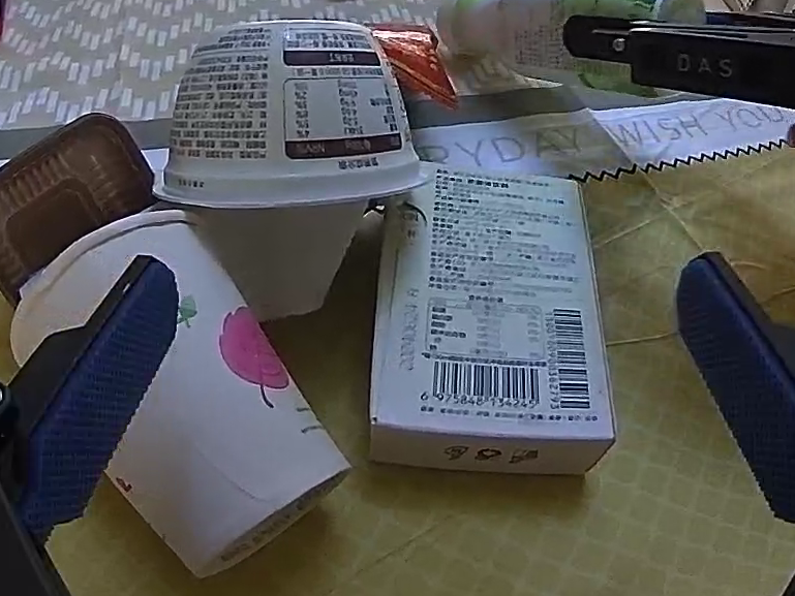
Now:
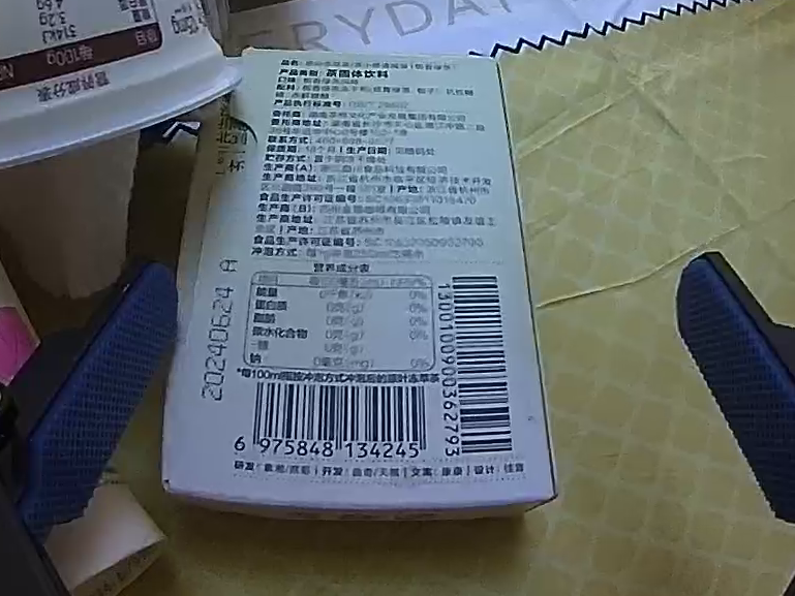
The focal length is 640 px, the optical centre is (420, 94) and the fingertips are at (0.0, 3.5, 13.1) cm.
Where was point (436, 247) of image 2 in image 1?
[543, 291]
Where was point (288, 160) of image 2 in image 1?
[448, 233]
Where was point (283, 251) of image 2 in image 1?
[448, 286]
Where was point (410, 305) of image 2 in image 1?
[528, 323]
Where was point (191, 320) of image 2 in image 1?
[391, 323]
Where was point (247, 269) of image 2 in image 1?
[425, 295]
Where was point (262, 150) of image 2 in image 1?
[429, 225]
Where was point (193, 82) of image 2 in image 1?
[415, 173]
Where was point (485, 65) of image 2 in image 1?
[571, 185]
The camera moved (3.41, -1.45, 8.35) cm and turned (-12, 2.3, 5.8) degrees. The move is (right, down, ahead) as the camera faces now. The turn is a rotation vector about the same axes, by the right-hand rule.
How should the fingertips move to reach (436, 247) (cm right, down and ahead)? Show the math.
Match in image 1: (543, 291)
Lens distortion: too large to triangulate
Depth by eye ≈ 13.3 cm
Right of the camera = (x − centre x) × depth ÷ focal length = (436 − 420) × 13.3 ÷ 640 = 0.3 cm
Down from the camera = (y − centre y) × depth ÷ focal length = (247 − 94) × 13.3 ÷ 640 = 3.2 cm
Offset = (right, down, depth) − fingertips = (0.3, 3.2, 13.3) − (0.0, 3.5, 13.1) = (0.3, -0.3, 0.2) cm
Between the fingers? yes
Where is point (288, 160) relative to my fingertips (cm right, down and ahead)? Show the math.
Match in image 1: (448, 233)
Lens distortion: small
Without the rotation = (448, 233) rotated by (12, -2.3, -5.8) degrees = (429, 95)
Shift in x = 429 − 288 = 141 px
Pixels from centre = 429 − 420 = 9 px
Depth = (focal length × move right − pixels from centre × move ahead) ÷ shift = (640 × 3.41 − 9 × 8.35) ÷ 141 = (2182.4 − 75.15) ÷ 141 = 2107.25 ÷ 141 = 14.9 cm
Right of the camera = (x − centre x) × depth ÷ focal length = (288 − 420) × 14.9 ÷ 640 = -3.1 cm
Down from the camera = (y − centre y) × depth ÷ focal length = (160 − 94) × 14.9 ÷ 640 = 1.5 cm
Offset = (right, down, depth) − fingertips = (-3.1, 1.5, 14.9) − (0.0, 3.5, 13.1) = (-3.1, -2.0, 1.8) cm
Between the fingers? no
